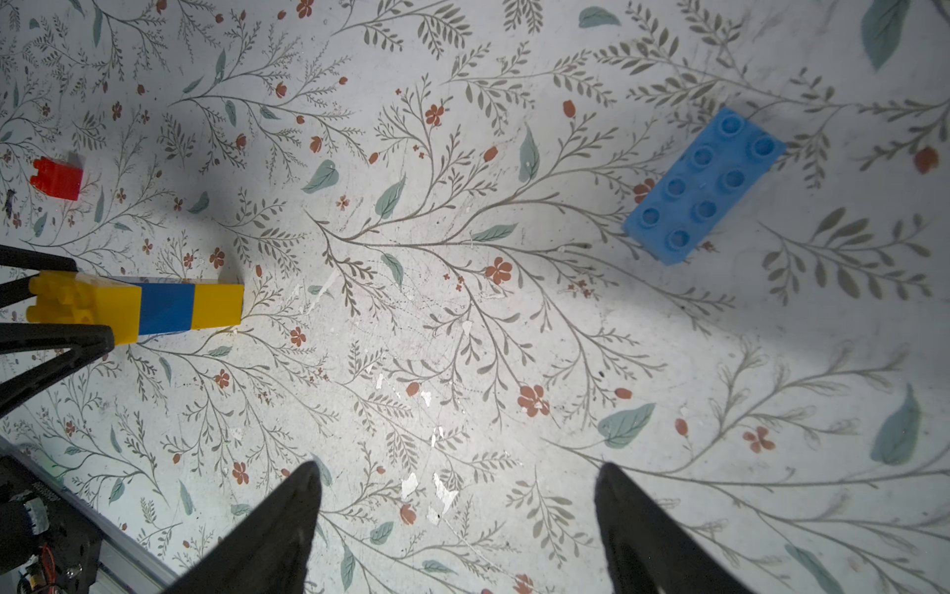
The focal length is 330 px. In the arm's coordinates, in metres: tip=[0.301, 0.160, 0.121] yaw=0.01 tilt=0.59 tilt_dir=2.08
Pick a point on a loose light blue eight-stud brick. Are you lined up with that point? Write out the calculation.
Loose light blue eight-stud brick: at (704, 185)
Going straight down, the gripper lands at: (519, 389)
Error right in the image: about 0.091 m
Error up in the image: about 0.101 m
Image right, in the arm's axes = (cos(yaw), sin(yaw)) = (cos(0.01), sin(0.01)) = (1.000, 0.010)
Image up, in the arm's axes = (-sin(yaw), cos(yaw)) = (-0.010, 1.000)
Move = error right * image right + error up * image up = 0.091 * (1.000, 0.010) + 0.101 * (-0.010, 1.000) = (0.090, 0.102) m
Target = tip + move = (0.301, 0.160) + (0.090, 0.102) = (0.391, 0.262) m
Length of the move = sqrt(0.090^2 + 0.102^2) = 0.136 m
Lined up (within 0.02 m)? 0.136 >= 0.02, so no
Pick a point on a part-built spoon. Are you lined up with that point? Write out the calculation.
Part-built spoon: at (165, 308)
Going straight down, the gripper lands at: (519, 389)
Error right in the image: about -0.223 m
Error up in the image: about 0.043 m
Image right, in the arm's axes = (cos(yaw), sin(yaw)) = (cos(0.01), sin(0.01)) = (1.000, 0.010)
Image up, in the arm's axes = (-sin(yaw), cos(yaw)) = (-0.010, 1.000)
Move = error right * image right + error up * image up = -0.223 * (1.000, 0.010) + 0.043 * (-0.010, 1.000) = (-0.223, 0.041) m
Target = tip + move = (0.301, 0.160) + (-0.223, 0.041) = (0.078, 0.201) m
Length of the move = sqrt((-0.223)^2 + 0.041^2) = 0.227 m
Lined up (within 0.02 m)? 0.227 >= 0.02, so no
